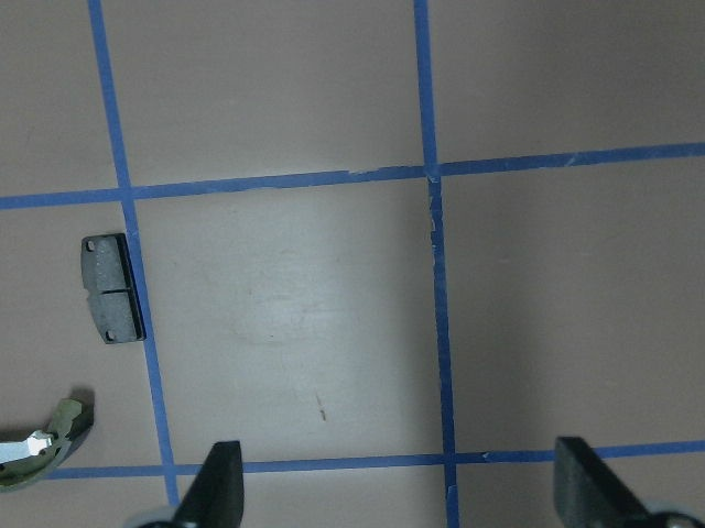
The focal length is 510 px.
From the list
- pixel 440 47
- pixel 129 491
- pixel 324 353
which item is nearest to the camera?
pixel 440 47

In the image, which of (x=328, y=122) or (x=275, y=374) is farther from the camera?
(x=275, y=374)

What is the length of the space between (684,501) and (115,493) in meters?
0.489

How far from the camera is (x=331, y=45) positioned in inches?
14.80

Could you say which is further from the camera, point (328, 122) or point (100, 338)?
point (100, 338)

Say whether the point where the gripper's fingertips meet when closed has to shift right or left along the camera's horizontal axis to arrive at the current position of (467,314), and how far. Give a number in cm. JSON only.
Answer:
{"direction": "right", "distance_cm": 7.7}

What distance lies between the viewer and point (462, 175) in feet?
1.273

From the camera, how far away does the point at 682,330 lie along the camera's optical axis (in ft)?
1.313

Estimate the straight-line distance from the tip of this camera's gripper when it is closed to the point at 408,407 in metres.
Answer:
0.271

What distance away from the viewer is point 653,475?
1.386 ft

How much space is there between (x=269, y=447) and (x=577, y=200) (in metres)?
0.320

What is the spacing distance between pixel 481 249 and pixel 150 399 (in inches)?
11.90

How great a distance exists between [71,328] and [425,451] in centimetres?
31.4

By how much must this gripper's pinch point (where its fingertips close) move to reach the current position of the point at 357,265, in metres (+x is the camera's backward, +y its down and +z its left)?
(-0.244, -0.058, 0.011)

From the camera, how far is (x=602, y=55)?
0.368 metres

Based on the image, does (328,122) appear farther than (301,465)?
No

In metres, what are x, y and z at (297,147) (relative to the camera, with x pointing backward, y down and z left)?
(-0.390, -0.090, 0.044)

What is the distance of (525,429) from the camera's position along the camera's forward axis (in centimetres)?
42.1

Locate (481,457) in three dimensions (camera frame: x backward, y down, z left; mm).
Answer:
(-427, 160, -106)

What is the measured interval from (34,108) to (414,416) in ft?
1.274

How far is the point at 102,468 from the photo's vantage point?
44.7 centimetres

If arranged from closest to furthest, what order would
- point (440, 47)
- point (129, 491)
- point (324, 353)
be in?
point (440, 47)
point (324, 353)
point (129, 491)

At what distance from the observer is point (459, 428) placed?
1.392ft

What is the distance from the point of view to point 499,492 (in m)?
0.432

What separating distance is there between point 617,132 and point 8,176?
471 mm

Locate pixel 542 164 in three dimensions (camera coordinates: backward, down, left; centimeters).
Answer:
(-38.3, -7.6, -14.0)

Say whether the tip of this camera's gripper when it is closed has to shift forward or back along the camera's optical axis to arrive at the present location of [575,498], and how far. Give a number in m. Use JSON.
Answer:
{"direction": "back", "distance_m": 0.029}
